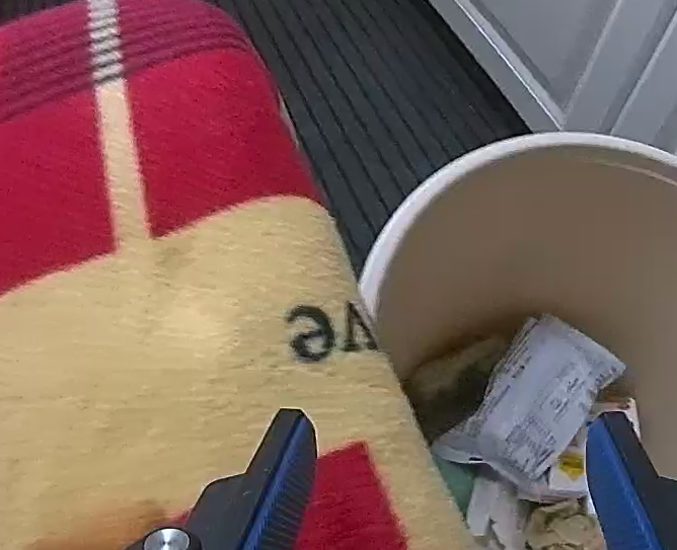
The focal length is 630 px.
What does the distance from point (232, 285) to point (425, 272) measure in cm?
15.9

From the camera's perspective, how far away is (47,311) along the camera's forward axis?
179 mm

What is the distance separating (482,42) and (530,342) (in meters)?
0.610

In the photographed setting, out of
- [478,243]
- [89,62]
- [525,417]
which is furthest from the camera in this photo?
[525,417]

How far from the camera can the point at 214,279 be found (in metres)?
0.187

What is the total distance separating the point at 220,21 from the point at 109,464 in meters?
0.190

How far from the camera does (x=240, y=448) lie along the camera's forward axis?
0.530 ft

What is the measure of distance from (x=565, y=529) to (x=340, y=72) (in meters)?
0.789

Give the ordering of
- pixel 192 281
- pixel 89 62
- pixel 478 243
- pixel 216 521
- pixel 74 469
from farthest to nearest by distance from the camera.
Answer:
pixel 478 243 > pixel 89 62 > pixel 192 281 > pixel 74 469 > pixel 216 521

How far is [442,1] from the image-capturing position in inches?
37.76

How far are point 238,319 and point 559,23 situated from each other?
0.697m

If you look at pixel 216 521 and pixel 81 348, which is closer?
pixel 216 521

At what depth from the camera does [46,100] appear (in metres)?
0.223

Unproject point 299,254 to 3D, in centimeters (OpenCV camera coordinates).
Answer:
(-1.2, -0.6, 19.4)

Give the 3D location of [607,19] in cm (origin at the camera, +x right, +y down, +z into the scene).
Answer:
(29.9, -29.8, 62.7)

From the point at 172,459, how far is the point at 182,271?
0.188ft

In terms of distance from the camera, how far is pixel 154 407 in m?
0.166

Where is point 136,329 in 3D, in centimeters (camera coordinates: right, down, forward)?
(-6.0, 1.6, 17.7)

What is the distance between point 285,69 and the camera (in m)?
0.976

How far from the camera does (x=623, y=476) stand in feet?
0.297

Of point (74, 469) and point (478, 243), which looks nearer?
point (74, 469)

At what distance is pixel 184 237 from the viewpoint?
0.194 meters
